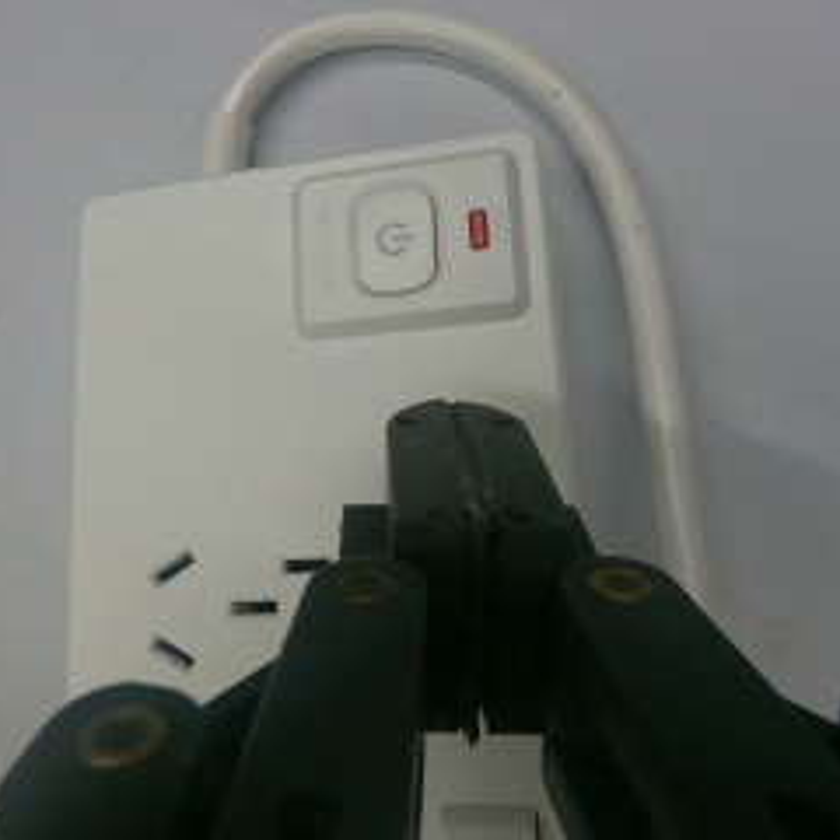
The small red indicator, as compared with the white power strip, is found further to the right in the image.
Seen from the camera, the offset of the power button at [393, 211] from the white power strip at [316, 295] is 0.013 meters to the right, 0.013 meters up and 0.002 meters back.
